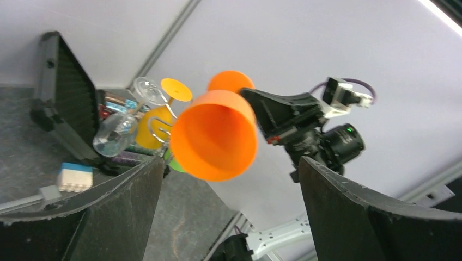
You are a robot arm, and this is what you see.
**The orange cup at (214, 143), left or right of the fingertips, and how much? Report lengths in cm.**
1.9 centimeters left.

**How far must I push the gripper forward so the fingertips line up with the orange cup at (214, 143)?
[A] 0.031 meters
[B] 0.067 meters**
B

